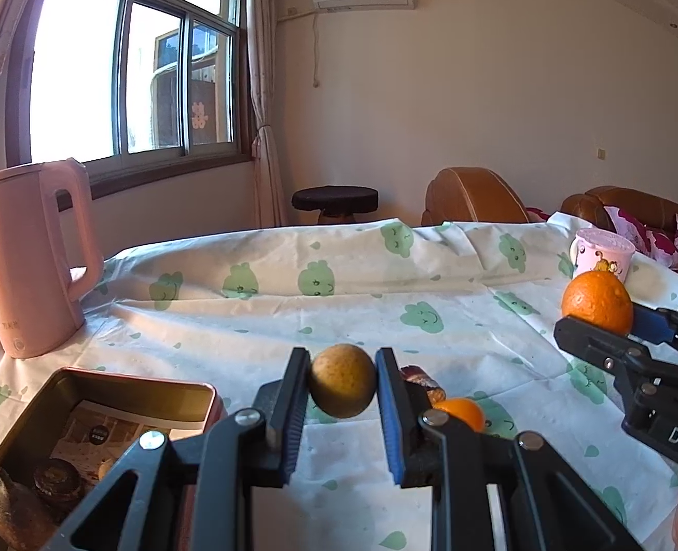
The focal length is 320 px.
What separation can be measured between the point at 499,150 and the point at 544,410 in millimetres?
2503

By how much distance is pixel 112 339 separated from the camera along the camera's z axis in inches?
10.96

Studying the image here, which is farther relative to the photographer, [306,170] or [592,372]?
[306,170]

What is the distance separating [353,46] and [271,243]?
2.411 m

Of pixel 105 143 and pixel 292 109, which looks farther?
pixel 292 109

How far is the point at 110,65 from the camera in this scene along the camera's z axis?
90.6cm

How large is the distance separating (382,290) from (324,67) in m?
2.434

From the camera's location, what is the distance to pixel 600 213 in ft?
5.723

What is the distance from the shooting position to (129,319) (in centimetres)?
31.0

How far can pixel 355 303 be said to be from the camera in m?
0.356

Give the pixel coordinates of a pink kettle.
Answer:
(32, 260)

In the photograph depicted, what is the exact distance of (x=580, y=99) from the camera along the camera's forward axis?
177.7 cm

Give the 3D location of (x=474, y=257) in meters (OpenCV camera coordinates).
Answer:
(0.183, -0.024, 0.403)

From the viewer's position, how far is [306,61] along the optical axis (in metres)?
2.137

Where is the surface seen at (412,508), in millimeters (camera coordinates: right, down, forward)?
(40, 129, 138)

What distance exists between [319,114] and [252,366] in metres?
2.460

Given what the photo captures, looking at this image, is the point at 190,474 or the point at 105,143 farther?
the point at 105,143

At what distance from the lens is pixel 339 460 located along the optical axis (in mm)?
172
